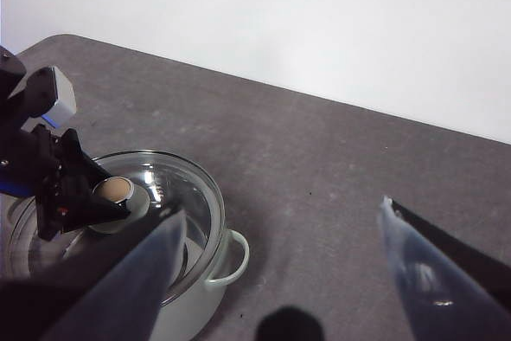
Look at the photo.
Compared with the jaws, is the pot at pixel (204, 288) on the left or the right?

left

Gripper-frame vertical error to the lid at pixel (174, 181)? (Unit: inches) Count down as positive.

7.2

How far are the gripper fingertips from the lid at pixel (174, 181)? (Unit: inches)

16.8

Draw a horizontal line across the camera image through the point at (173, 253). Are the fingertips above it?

yes

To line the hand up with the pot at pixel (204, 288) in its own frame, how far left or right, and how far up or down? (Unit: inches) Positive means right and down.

[-3.4, 9.7]

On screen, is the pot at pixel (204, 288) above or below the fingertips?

below

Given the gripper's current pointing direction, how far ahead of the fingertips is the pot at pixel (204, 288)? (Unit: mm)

226

